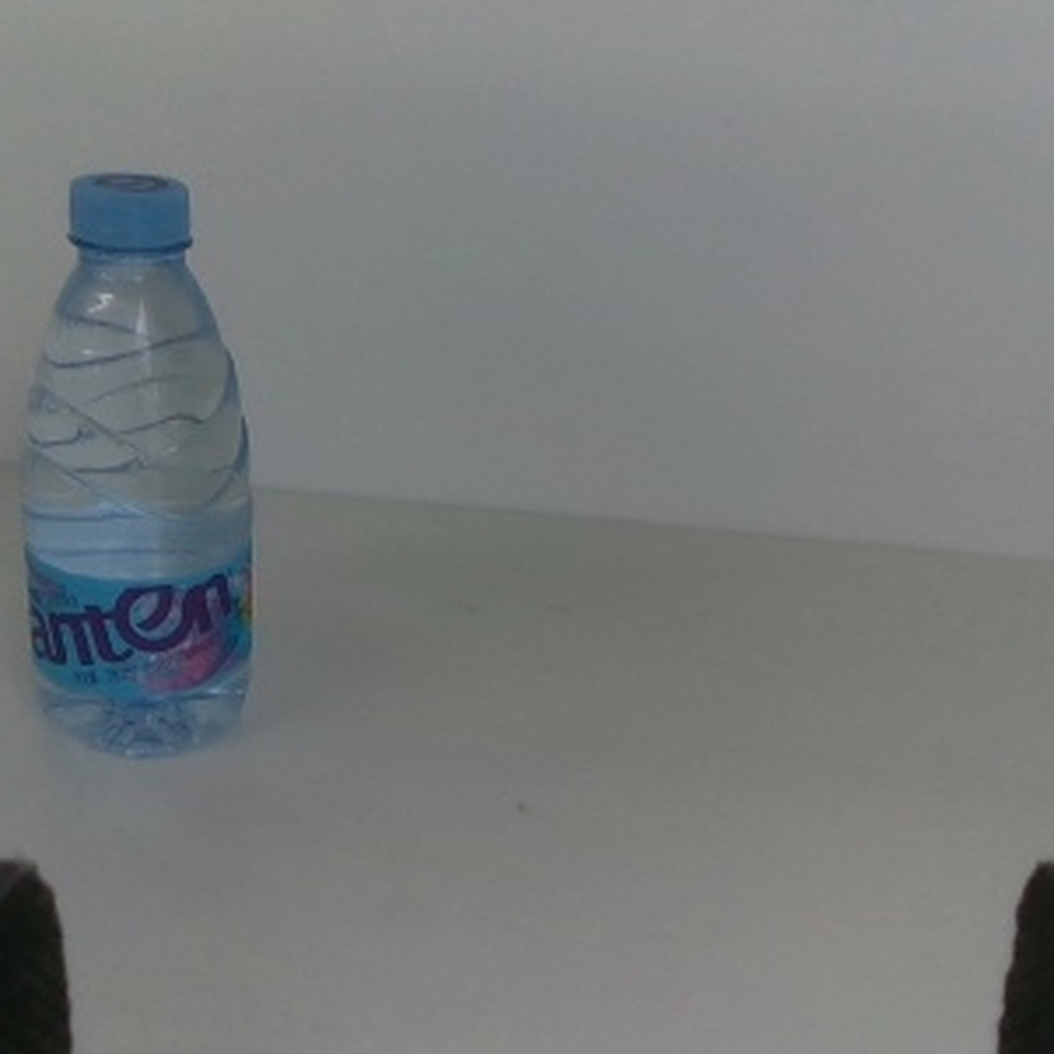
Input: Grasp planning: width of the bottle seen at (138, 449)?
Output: 63 millimeters.
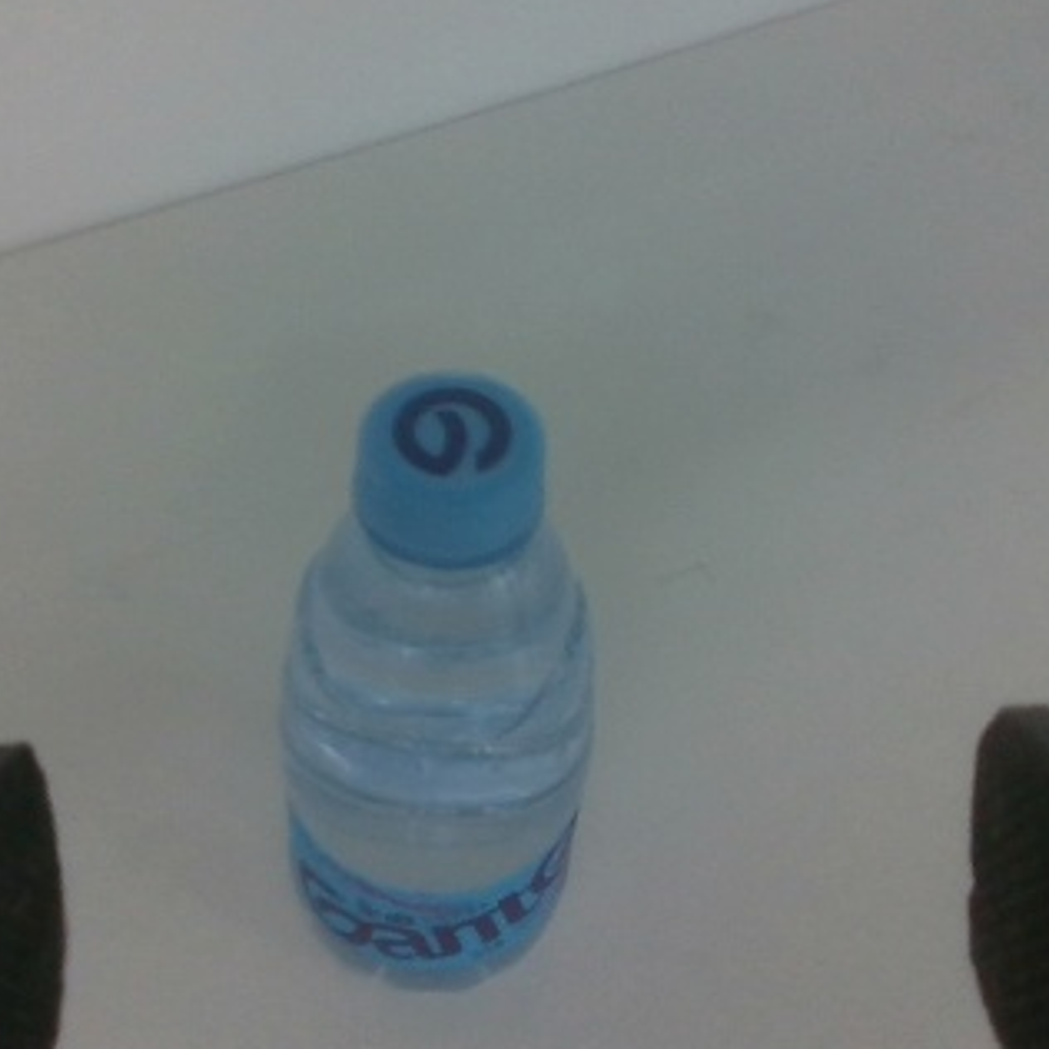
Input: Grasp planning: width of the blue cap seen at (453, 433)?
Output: 32 millimeters.
